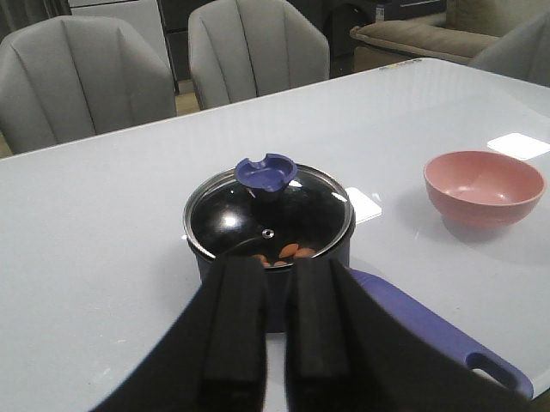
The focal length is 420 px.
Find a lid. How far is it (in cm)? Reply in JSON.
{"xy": [212, 221], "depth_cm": 43.2}
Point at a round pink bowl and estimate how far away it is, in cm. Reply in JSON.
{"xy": [482, 189], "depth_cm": 56.2}
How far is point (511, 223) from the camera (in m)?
0.493
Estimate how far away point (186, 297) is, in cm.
45.7
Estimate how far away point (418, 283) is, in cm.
44.6
